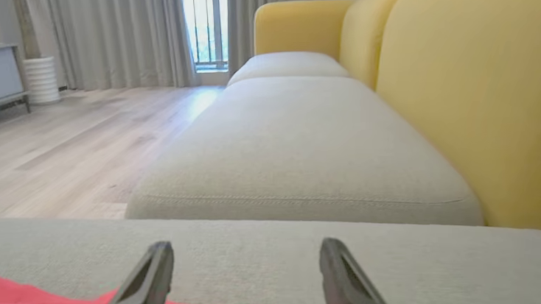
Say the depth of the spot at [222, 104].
42.0 inches.
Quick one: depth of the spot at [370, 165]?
23.2 inches.
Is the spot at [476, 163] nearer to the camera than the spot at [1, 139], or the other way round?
The spot at [476, 163].
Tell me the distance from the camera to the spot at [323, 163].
23.4 inches.
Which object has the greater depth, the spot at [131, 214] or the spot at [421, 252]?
The spot at [131, 214].
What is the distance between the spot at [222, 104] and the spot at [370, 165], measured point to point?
22.8 inches.
